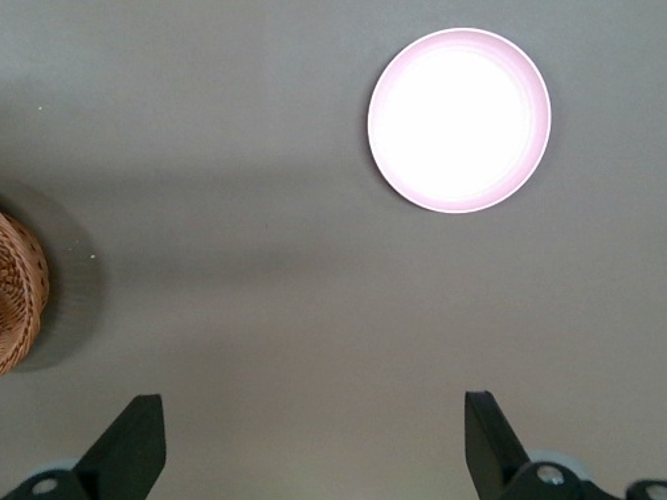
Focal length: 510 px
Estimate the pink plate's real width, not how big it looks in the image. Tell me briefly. The width of the pink plate is 7.8 in.
